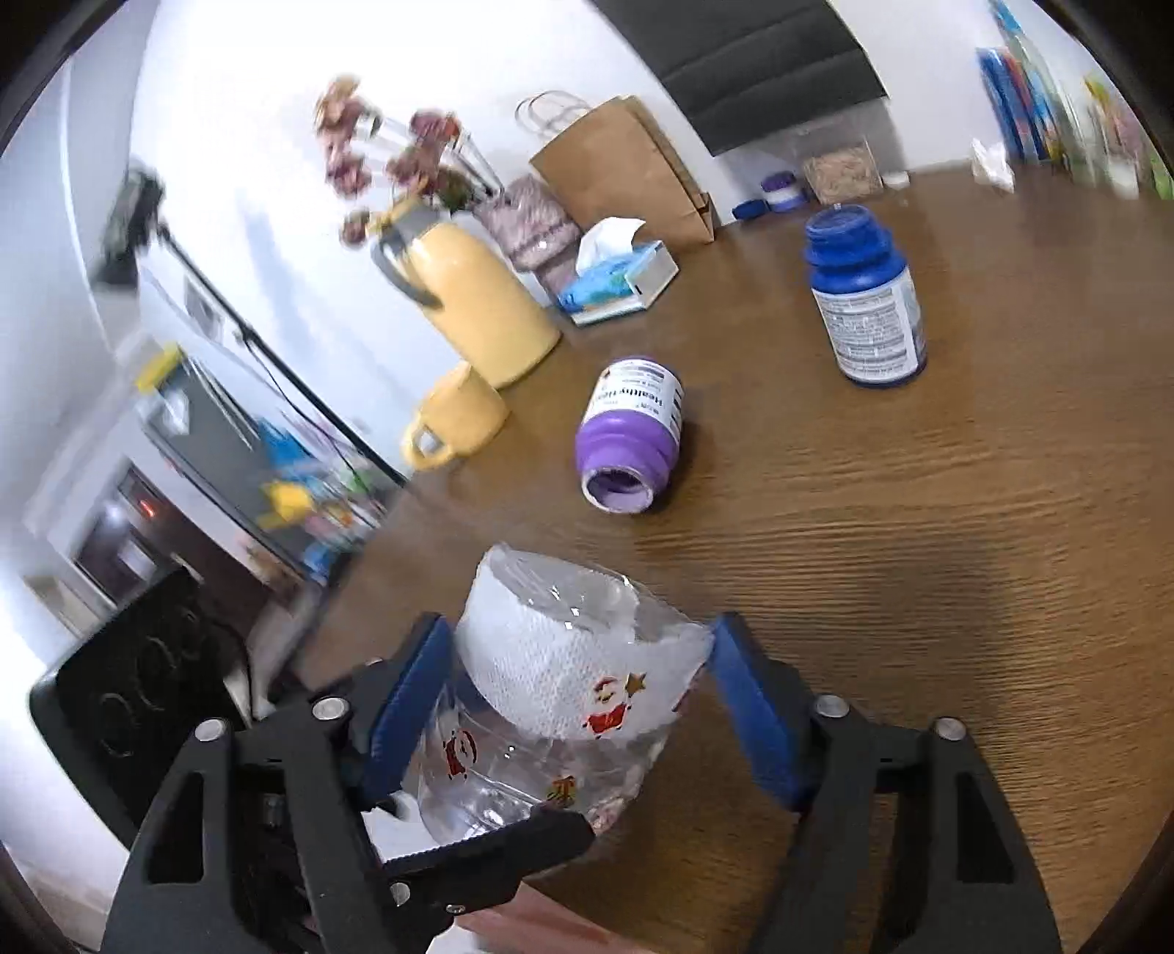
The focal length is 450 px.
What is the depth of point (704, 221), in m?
0.55
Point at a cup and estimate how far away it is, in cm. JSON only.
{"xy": [566, 705], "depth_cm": 9.9}
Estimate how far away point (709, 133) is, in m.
0.40
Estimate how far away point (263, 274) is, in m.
1.07
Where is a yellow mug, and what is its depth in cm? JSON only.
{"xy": [456, 423], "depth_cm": 51.7}
